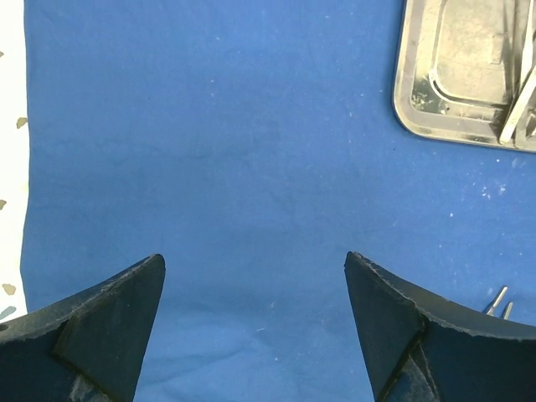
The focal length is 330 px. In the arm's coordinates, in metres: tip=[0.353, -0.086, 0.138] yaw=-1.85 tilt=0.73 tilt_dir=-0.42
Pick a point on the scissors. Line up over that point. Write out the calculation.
Scissors: at (517, 117)
Spot straight below the gripper: (243, 216)
Error right in the image ~ 0.243 m
Error up in the image ~ 0.084 m
Image right, in the arm's axes = (cos(yaw), sin(yaw)) = (cos(-1.85), sin(-1.85)) = (-0.276, -0.961)
Image up, in the arm's axes = (-sin(yaw), cos(yaw)) = (0.961, -0.276)
Move = error right * image right + error up * image up = 0.243 * (-0.276, -0.961) + 0.084 * (0.961, -0.276) = (0.014, -0.257) m
Goal = tip + move = (0.353, -0.086) + (0.014, -0.257) = (0.367, -0.343) m
Length of the move = sqrt(0.014**2 + (-0.257)**2) = 0.257 m
Already lined up (within 0.02 m)? 0.257 >= 0.02, so no
